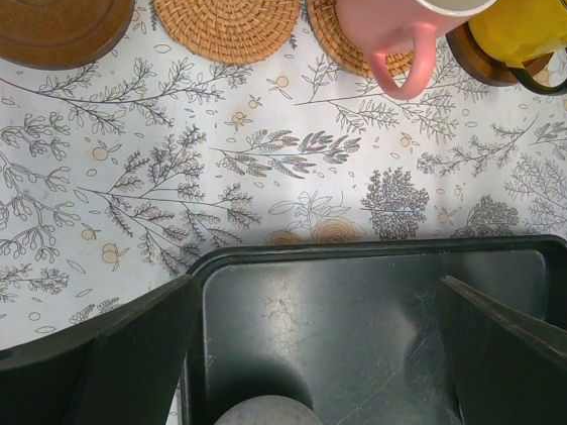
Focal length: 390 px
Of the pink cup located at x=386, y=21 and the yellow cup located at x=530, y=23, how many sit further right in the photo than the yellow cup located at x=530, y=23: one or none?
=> None
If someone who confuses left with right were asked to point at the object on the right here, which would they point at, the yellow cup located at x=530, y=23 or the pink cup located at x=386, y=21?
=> The pink cup
